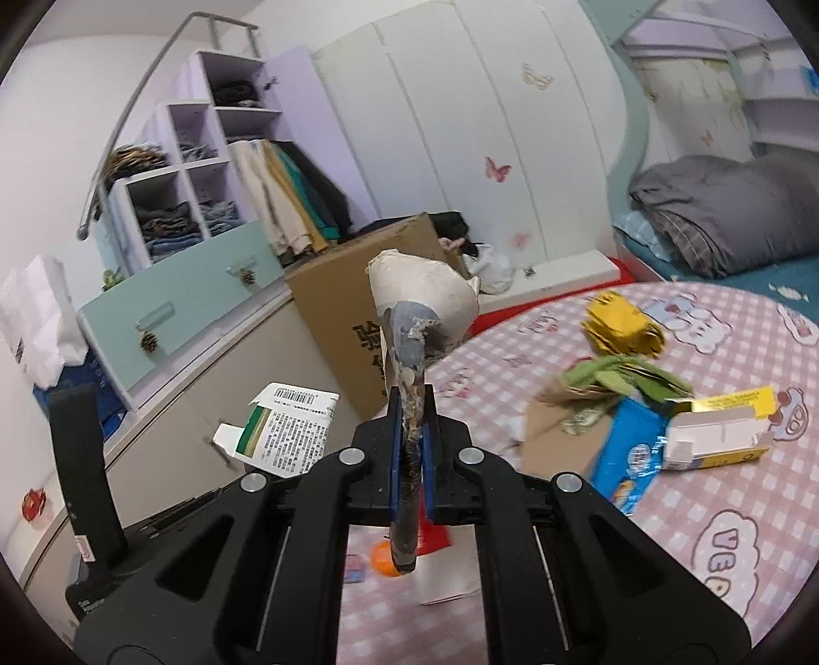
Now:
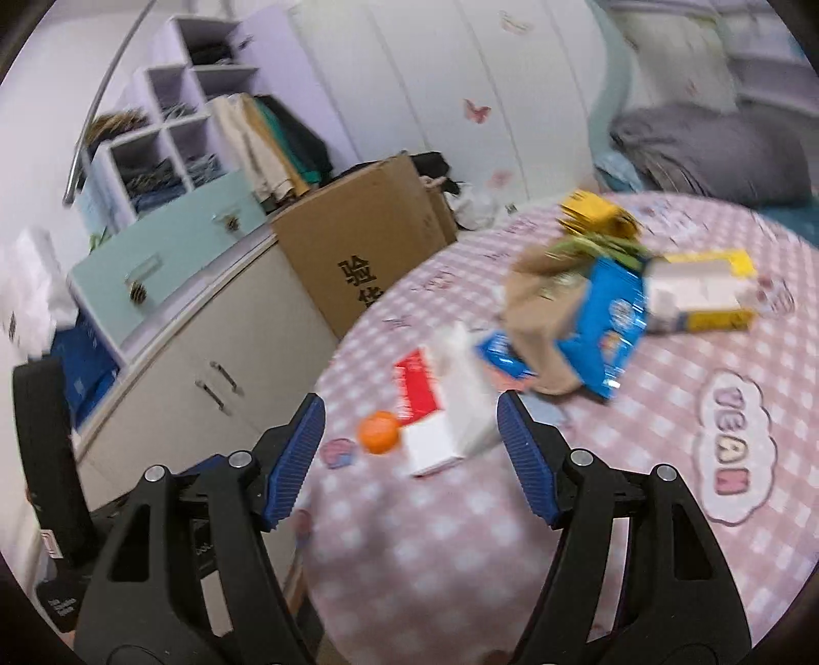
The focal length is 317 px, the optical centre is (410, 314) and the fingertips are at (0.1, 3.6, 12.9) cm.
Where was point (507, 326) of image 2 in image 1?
[523, 458]
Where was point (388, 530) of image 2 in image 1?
[394, 646]
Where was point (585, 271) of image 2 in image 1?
[609, 407]
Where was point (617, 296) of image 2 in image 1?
[638, 442]
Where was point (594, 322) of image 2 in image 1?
[610, 474]
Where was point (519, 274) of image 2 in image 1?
[540, 403]
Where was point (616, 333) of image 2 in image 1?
[630, 481]
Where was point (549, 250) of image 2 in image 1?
[572, 382]
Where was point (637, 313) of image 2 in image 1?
[654, 456]
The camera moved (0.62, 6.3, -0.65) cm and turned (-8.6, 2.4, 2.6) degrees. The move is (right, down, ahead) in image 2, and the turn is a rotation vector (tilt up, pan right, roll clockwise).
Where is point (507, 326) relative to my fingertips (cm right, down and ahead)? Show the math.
Match in image 1: (523, 458)
Lens distortion: too large to triangulate
Estimated depth ≈ 21.0 cm
Right of the camera ≈ 6.6 cm
Down from the camera ≈ 0.8 cm
From the fingertips = (right, down, depth) - fingertips = (6.6, 0.8, 21.0) - (0.1, 3.6, 12.9) = (6.5, -2.8, 8.1) cm
Between the fingers? no
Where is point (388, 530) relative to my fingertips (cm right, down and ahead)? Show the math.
Match in image 1: (394, 646)
Lens distortion: too large to triangulate
Estimated depth ≈ 14.1 cm
Right of the camera ≈ -1.2 cm
Down from the camera ≈ 11.6 cm
From the fingertips = (right, down, depth) - fingertips = (-1.2, 11.6, 14.1) - (0.1, 3.6, 12.9) = (-1.3, 8.0, 1.2) cm
Between the fingers? no
